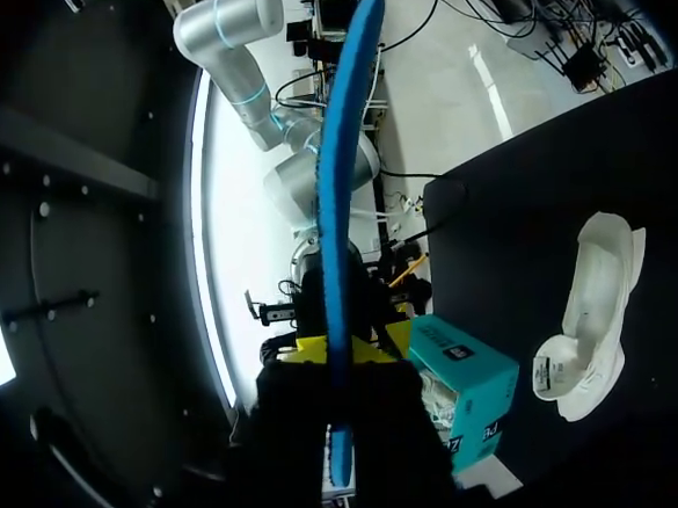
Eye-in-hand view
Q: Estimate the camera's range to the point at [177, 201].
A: Relative to the camera, the point at [177, 201] sits at a depth of 2.6 metres.
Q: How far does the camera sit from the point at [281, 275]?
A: The point at [281, 275] appears at a camera distance of 3.1 metres.
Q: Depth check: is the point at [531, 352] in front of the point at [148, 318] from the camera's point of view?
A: Yes.
